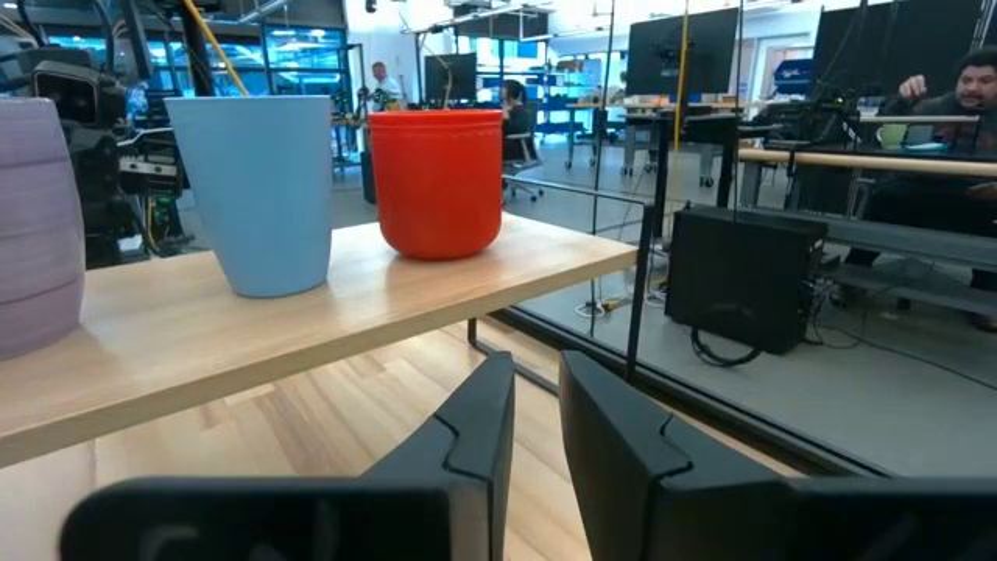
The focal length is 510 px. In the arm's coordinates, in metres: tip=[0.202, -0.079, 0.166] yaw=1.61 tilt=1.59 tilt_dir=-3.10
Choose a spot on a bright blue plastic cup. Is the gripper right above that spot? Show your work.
Bright blue plastic cup: at (251, 139)
Going straight down, the gripper lands at: (538, 542)
Gap right in the picture ≈ -0.123 m
Gap up in the picture ≈ 0.144 m
Picture right, in the arm's axes = (cos(yaw), sin(yaw)) = (cos(1.61), sin(1.61)) = (-0.039, 0.999)
Picture up, in the arm's axes = (-sin(yaw), cos(yaw)) = (-0.999, -0.039)
Move = gap right × picture right + gap up × picture up = -0.123 × (-0.039, 0.999) + 0.144 × (-0.999, -0.039) = (-0.139, -0.128) m
Target = tip + move = (0.202, -0.079) + (-0.139, -0.128) = (0.063, -0.207) m
Length of the move = √((-0.139)² + (-0.128)²) = 0.189 m
Lined up (within 0.02 m)? 0.189 ≥ 0.02, so no
